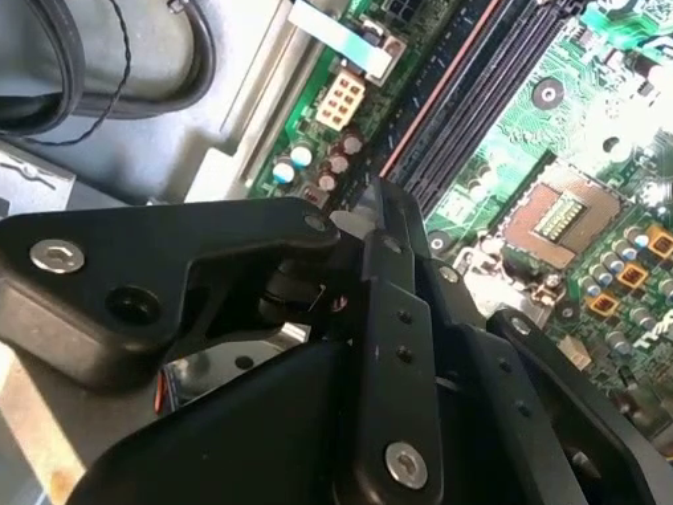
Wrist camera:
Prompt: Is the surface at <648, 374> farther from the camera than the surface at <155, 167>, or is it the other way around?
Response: the surface at <648, 374>

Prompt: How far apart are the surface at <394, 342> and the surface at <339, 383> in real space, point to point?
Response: about 0.4 inches

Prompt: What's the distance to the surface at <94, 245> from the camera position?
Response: about 3.0 inches

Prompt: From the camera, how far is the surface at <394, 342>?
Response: about 3.3 inches

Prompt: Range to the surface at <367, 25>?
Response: about 6.7 inches

